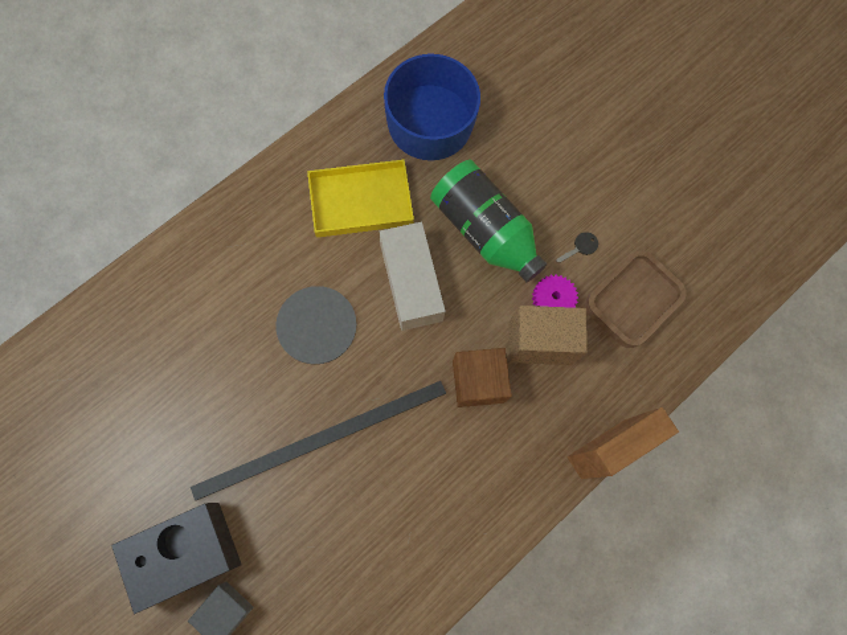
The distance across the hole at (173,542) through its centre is 3.1 cm.
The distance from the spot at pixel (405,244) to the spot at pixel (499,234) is 10.0 cm.
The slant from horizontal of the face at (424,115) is 0°.
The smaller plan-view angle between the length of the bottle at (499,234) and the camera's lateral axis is 50°.
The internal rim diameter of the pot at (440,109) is 10.1 cm.
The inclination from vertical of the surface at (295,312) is 90°.
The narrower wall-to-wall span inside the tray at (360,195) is 7.1 cm.
